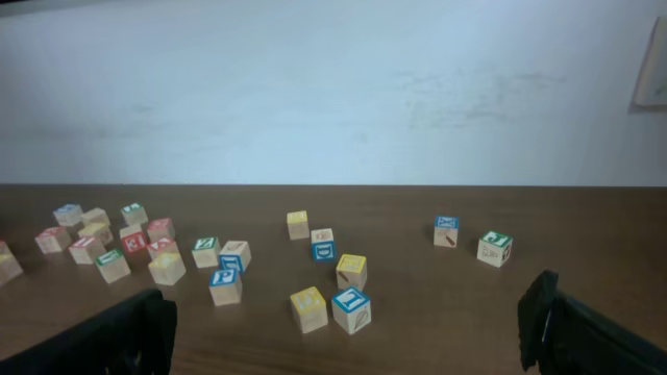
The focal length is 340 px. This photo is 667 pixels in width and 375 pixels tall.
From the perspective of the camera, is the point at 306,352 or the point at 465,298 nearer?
the point at 306,352

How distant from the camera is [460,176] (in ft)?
2.123

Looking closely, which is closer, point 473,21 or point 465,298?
point 465,298

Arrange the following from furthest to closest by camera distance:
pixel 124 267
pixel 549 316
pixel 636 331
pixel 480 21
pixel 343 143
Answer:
1. pixel 343 143
2. pixel 480 21
3. pixel 124 267
4. pixel 636 331
5. pixel 549 316

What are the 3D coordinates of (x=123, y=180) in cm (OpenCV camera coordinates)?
(-49.4, -1.3, 80.2)

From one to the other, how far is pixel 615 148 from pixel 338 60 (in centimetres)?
50.1

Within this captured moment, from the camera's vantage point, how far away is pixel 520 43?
53.0 centimetres

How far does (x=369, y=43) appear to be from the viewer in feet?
1.869

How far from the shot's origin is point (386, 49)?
0.569 metres

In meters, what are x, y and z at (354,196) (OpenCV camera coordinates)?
(0.046, 0.019, 0.648)

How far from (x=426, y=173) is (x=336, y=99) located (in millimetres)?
225

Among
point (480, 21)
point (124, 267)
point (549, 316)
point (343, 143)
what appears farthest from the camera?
point (343, 143)

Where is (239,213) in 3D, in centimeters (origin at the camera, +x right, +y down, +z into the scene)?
(-16.9, 4.9, 62.5)

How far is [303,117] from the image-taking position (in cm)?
64.9

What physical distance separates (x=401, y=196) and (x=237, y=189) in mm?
345

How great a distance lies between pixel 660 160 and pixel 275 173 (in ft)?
2.276

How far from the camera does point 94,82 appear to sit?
2.292 ft

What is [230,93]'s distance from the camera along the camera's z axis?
0.653 meters

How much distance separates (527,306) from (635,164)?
0.686 meters

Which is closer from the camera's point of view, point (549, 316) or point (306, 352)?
point (549, 316)

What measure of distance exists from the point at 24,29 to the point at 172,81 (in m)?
0.320

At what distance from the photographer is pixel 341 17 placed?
56.0cm

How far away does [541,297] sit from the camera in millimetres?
86
